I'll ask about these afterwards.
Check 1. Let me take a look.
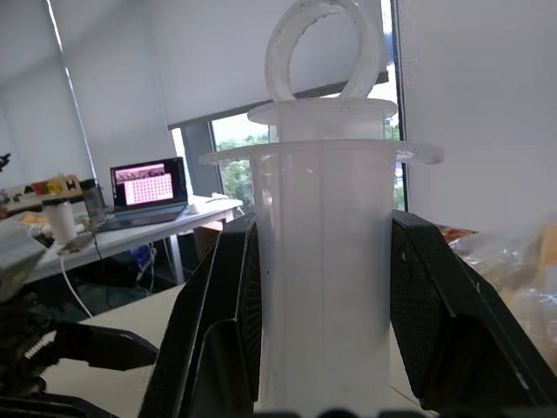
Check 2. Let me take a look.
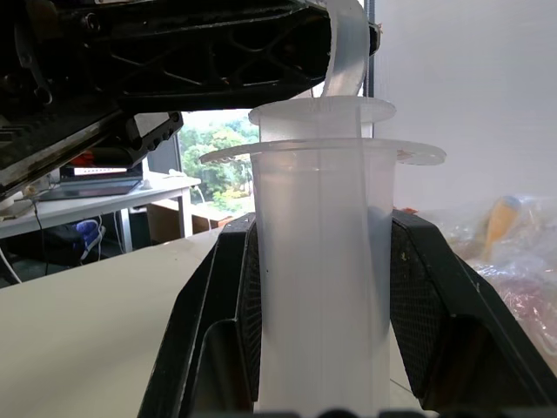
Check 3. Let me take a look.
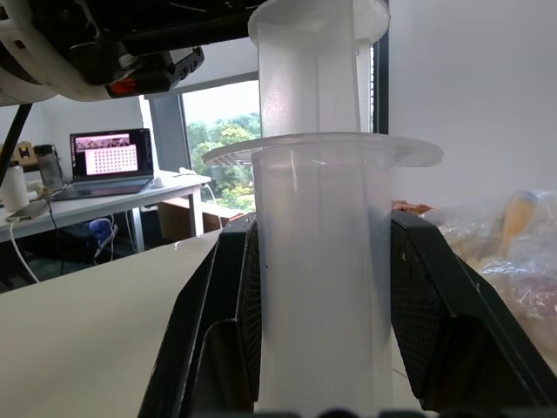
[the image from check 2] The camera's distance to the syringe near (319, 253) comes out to 3.1 inches.
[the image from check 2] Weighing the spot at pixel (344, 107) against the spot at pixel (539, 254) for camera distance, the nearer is the spot at pixel (344, 107).
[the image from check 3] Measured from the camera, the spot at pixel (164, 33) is 4.1 inches away.
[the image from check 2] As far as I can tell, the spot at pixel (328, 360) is 3.3 inches from the camera.
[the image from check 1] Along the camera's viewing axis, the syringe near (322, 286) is 3.2 inches out.
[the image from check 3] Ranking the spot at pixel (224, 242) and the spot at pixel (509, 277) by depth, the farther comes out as the spot at pixel (509, 277).
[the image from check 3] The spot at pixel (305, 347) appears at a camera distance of 3.2 inches.
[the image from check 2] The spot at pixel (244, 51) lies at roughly 3.2 inches from the camera.
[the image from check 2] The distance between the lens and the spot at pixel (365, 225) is 3.0 inches.
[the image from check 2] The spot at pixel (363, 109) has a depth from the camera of 3.1 inches.
